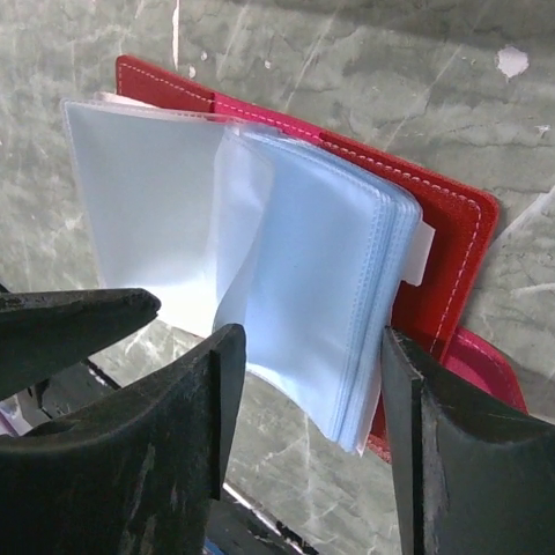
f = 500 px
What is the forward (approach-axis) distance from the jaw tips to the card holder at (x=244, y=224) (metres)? about 0.037 m
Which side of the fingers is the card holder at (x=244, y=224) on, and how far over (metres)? 0.023 m to the left
